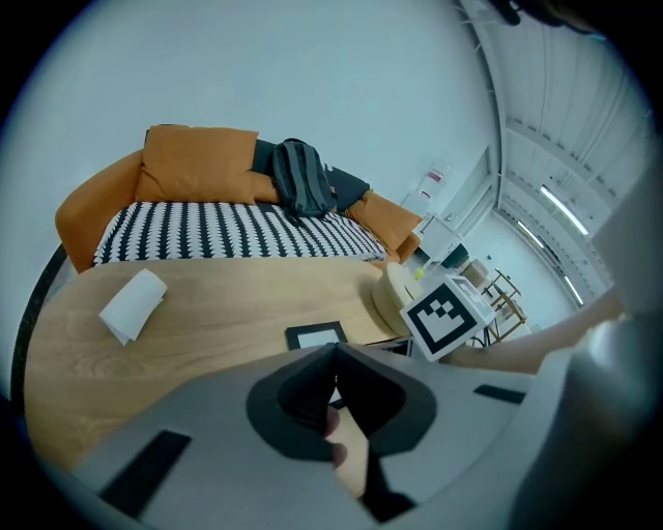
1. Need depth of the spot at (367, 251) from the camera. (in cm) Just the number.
88.6
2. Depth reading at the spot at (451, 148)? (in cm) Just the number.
138.5
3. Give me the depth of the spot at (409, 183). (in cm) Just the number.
153.5
